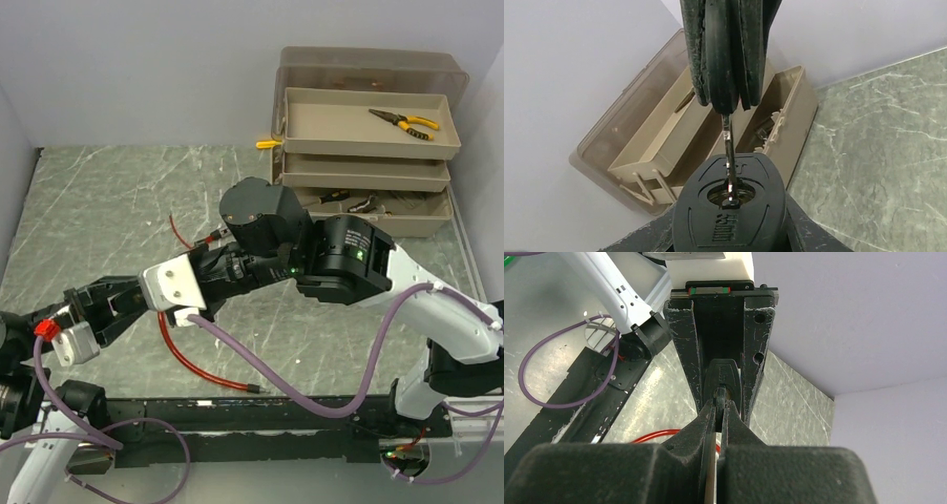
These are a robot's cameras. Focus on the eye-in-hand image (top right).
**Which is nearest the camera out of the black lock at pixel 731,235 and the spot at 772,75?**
the black lock at pixel 731,235

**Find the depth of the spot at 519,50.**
73.6 centimetres

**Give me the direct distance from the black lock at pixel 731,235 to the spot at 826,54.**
89.0 centimetres

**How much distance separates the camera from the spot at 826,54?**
91.3 centimetres

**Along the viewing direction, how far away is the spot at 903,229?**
48.5 centimetres

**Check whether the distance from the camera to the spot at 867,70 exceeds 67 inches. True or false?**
false

